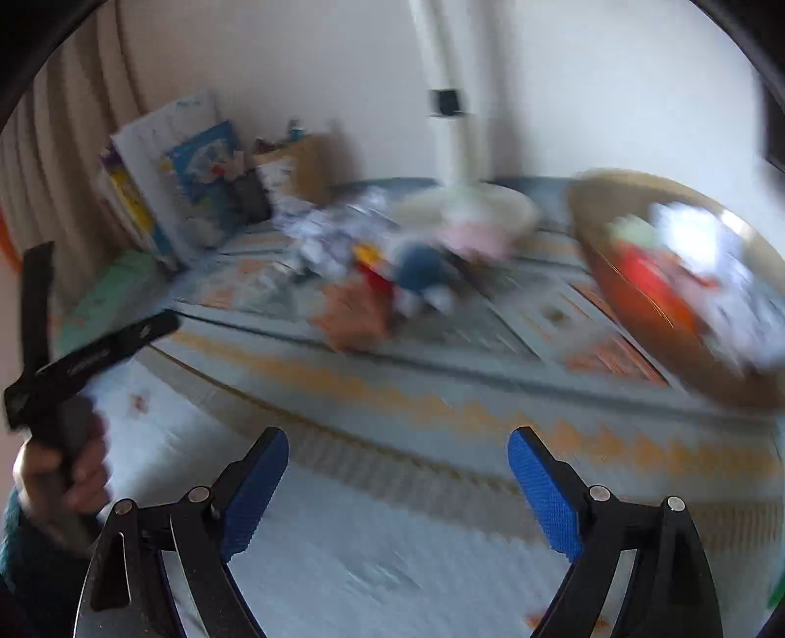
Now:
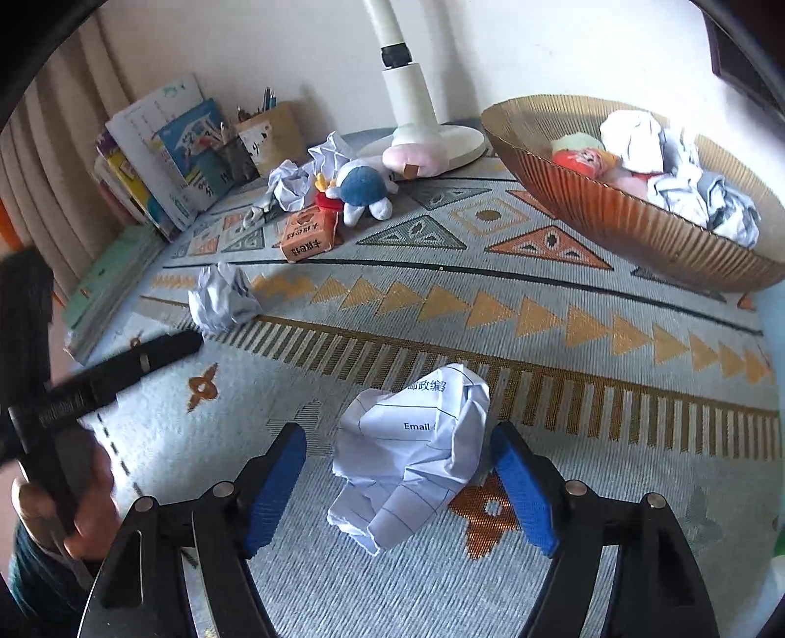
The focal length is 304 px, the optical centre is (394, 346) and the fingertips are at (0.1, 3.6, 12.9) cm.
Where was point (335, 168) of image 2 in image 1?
[382, 234]
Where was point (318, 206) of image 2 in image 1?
[363, 282]
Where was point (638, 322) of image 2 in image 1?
[696, 449]
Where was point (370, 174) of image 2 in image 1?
[431, 256]
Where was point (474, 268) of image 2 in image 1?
[548, 385]
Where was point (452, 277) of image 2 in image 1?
[529, 398]
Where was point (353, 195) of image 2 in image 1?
[412, 280]
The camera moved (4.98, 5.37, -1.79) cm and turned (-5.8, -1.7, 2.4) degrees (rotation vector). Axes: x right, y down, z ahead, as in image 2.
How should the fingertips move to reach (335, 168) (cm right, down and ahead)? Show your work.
Same point in image 1: (382, 234)
Lens distortion: too large to triangulate
Depth by eye ≈ 25.9 cm
Right of the camera ≈ -5.8 cm
Down from the camera ≈ -17.6 cm
From the fingertips = (right, down, depth) - fingertips = (-5.8, -17.6, 25.9) - (0.1, 3.6, 12.9) = (-5.9, -21.2, 13.0) cm
Between the fingers? no
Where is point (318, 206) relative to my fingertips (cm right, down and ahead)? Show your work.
Same point in image 1: (363, 282)
Lens distortion: too large to triangulate
Depth by eye ≈ 24.9 cm
Right of the camera ≈ -7.0 cm
Down from the camera ≈ -12.7 cm
From the fingertips = (right, down, depth) - fingertips = (-7.0, -12.7, 24.9) - (0.1, 3.6, 12.9) = (-7.1, -16.3, 12.0) cm
Between the fingers? no
